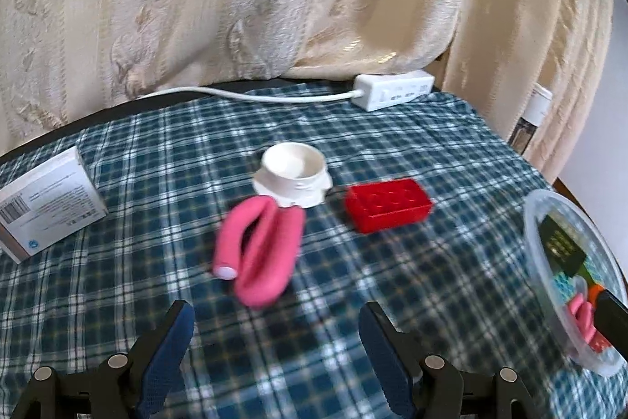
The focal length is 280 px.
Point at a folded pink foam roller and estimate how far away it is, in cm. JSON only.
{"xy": [260, 252], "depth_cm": 16.3}
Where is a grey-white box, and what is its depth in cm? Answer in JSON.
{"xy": [44, 204], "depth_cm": 14.9}
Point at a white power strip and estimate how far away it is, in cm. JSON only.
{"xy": [394, 91], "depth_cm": 33.0}
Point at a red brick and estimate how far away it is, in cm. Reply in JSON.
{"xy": [387, 205], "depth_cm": 19.1}
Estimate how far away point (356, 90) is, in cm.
31.3
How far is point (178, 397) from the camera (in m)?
0.122
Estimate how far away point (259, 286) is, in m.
0.147
